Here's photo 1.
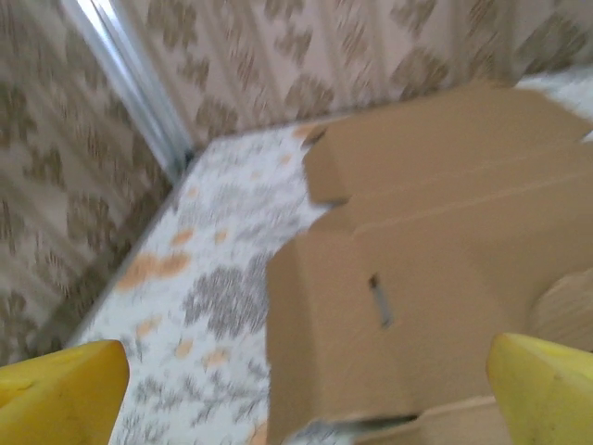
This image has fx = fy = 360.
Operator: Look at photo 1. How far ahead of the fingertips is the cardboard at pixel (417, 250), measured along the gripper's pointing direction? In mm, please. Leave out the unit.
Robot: 145
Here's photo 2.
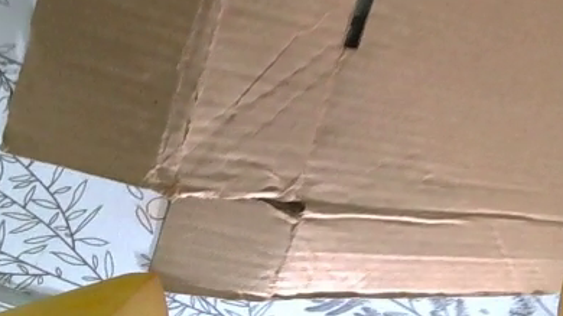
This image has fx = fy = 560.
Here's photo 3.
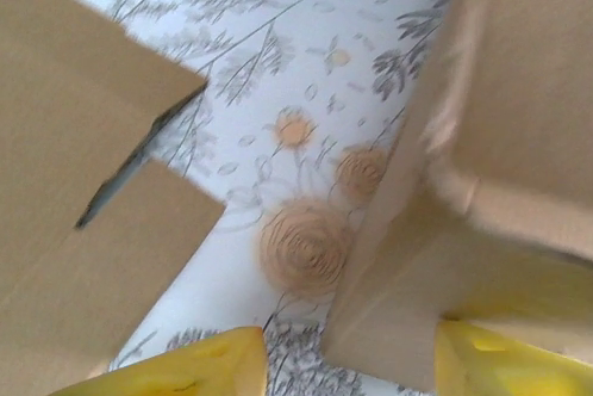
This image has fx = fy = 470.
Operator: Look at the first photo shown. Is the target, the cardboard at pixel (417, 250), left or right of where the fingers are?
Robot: right
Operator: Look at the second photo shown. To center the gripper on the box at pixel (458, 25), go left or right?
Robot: right
